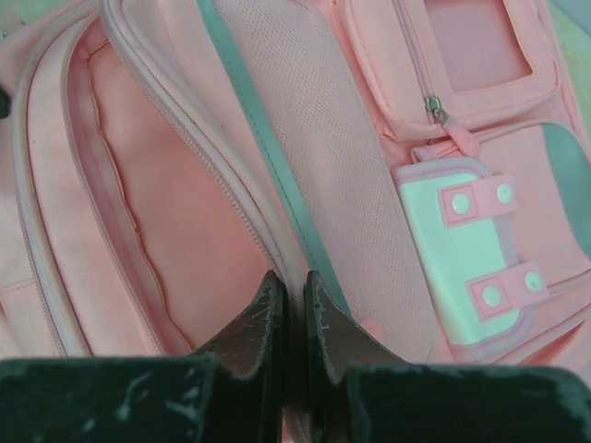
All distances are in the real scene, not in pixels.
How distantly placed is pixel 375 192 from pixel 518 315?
11.3cm

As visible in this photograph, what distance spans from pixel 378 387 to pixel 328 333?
57 mm

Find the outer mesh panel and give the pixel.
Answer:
(333, 157)

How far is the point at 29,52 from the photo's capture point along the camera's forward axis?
0.197 m

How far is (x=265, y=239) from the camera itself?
0.132 m

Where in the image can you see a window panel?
(472,45)

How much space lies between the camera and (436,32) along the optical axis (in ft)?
0.827

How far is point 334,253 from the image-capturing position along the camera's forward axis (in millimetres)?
166

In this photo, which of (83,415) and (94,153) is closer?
(83,415)

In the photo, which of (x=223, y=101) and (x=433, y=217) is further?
(x=433, y=217)

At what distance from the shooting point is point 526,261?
22.4cm

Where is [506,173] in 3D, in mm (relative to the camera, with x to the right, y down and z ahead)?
(128, -29, 237)

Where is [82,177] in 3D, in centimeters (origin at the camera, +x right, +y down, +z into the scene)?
(-9.2, -1.9, 17.6)

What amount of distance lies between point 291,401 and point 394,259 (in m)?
0.093

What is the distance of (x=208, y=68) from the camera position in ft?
0.554

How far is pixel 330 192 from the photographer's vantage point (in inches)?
6.85

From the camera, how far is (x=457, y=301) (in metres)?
0.207

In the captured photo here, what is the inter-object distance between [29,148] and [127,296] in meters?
0.082

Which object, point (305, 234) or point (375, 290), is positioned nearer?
point (305, 234)
